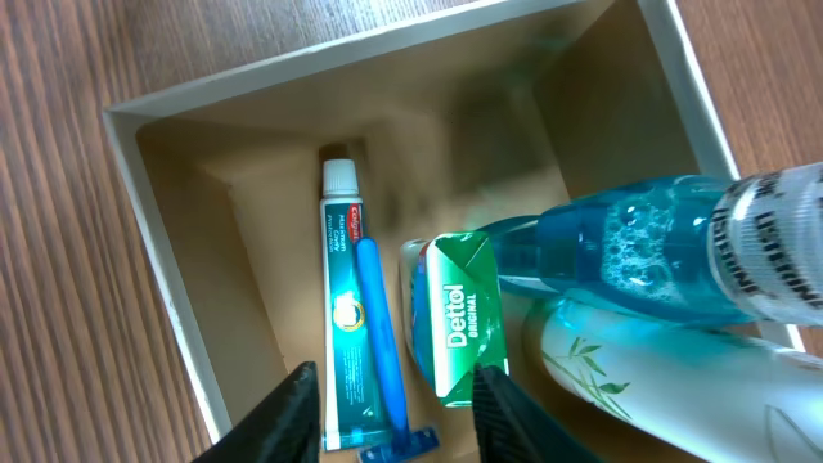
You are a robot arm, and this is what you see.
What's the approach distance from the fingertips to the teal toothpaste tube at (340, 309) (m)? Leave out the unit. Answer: 0.100
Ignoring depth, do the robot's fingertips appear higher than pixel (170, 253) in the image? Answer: no
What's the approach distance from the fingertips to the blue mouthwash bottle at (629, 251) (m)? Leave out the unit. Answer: 0.018
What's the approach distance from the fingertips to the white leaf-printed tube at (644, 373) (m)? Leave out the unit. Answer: 0.026
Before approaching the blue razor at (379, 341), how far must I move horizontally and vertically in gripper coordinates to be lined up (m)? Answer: left by 0.014 / down by 0.065
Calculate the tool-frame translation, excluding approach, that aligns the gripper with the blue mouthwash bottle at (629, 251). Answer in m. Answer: right by 0.054 / up by 0.025
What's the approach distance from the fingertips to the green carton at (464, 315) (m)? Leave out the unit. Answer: 0.041
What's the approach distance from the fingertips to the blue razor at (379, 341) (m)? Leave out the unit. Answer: 0.094
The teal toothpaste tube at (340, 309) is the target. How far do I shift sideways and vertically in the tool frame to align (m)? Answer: left by 0.034 / down by 0.050
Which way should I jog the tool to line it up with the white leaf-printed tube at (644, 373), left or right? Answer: right
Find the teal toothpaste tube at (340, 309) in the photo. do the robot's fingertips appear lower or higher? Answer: lower
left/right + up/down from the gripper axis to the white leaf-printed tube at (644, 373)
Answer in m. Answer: right by 0.073 / down by 0.022
